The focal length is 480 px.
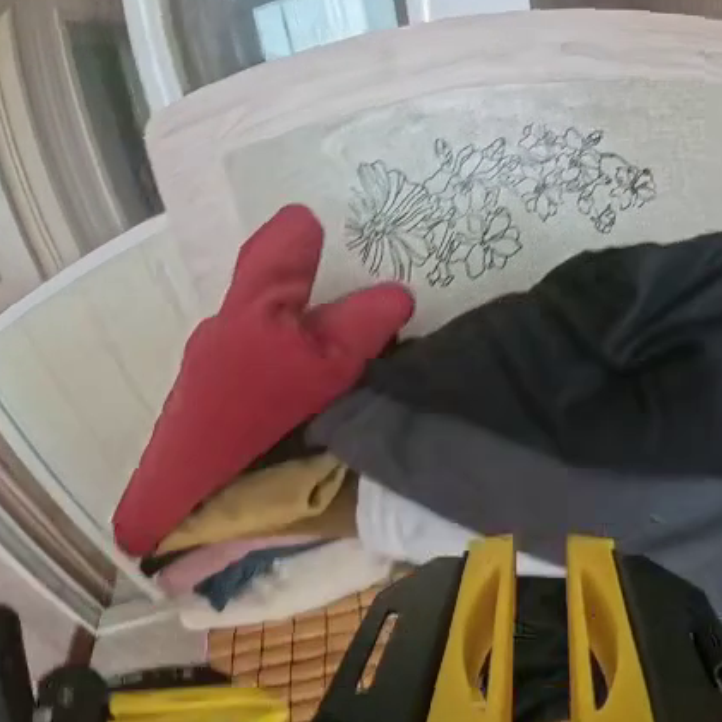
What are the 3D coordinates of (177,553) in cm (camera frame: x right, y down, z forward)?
(-20.5, 18.2, 48.6)

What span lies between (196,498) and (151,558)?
13.8 cm

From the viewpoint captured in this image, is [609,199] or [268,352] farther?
[609,199]

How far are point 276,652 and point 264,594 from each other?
0.067m

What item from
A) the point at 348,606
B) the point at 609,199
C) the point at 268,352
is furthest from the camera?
the point at 609,199

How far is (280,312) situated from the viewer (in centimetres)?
33.2

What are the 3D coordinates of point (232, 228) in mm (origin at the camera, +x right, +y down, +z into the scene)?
(-179, -182, 680)

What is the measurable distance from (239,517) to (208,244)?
416mm

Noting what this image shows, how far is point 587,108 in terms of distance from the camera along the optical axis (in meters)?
0.572

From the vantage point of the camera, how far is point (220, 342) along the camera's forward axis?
358 millimetres

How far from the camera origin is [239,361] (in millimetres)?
348

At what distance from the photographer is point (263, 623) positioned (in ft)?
1.693

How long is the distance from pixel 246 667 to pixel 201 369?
33.8 centimetres

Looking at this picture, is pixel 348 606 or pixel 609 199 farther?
pixel 609 199

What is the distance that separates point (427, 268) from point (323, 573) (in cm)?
42.1

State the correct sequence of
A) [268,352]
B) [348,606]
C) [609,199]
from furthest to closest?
[609,199]
[348,606]
[268,352]

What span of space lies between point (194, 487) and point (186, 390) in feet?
0.294

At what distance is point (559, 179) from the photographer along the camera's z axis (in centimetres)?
61.3

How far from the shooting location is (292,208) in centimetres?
43.4

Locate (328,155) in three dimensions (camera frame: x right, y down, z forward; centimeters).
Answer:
(-5.5, -26.4, 63.3)

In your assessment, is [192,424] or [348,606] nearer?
[192,424]

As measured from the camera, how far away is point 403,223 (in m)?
0.663

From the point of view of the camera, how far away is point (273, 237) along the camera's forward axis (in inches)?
15.79
